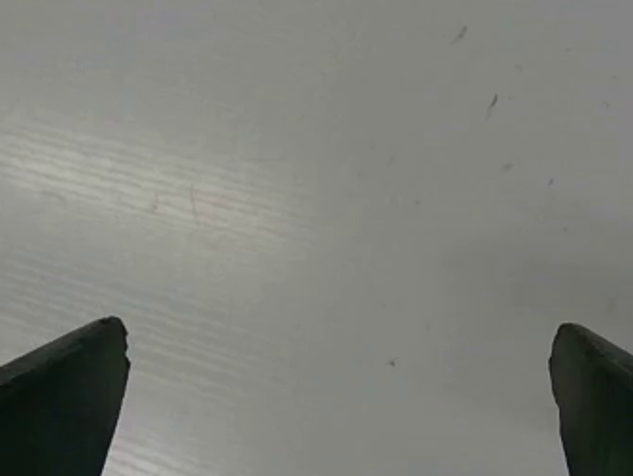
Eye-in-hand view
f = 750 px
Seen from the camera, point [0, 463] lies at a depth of 10.3 centimetres.
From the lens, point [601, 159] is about 31.8 centimetres away.
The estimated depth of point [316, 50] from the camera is 34.6 centimetres.
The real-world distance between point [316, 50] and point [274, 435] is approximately 17.5 centimetres.
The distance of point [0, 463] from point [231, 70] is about 27.0 centimetres.
